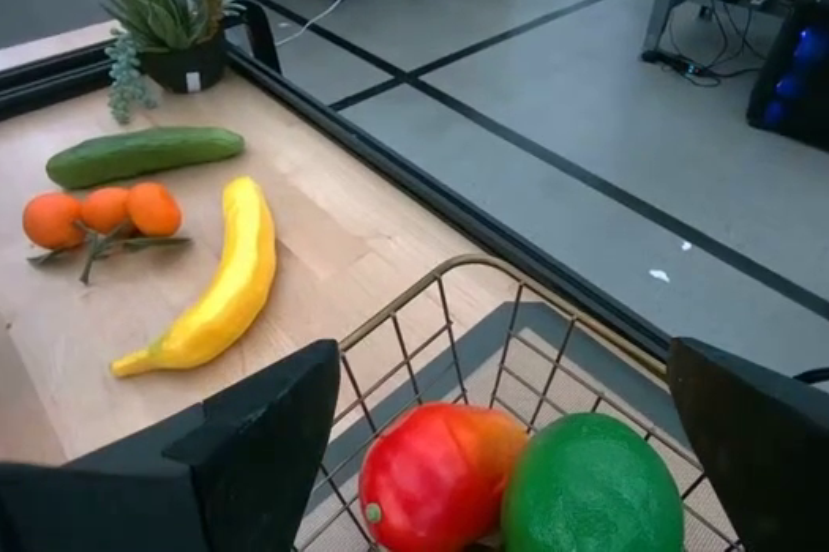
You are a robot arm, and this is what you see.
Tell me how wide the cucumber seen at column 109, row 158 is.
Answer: 3.6 centimetres
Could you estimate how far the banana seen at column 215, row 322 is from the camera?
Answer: 32.9 centimetres
